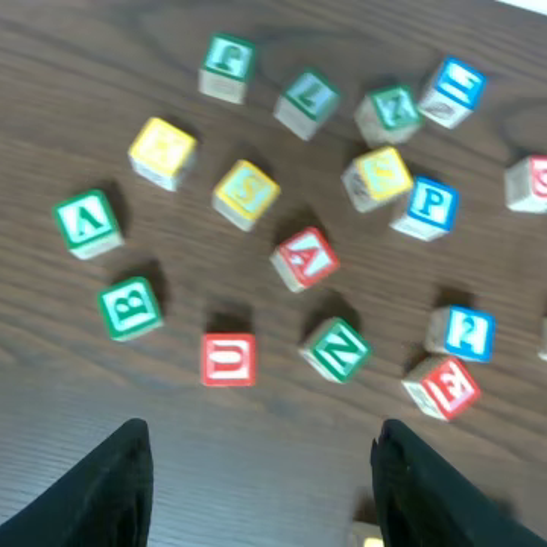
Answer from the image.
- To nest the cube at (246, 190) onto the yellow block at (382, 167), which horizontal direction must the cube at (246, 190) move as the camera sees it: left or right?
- right
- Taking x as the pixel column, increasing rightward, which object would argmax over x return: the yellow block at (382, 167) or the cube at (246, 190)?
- the yellow block
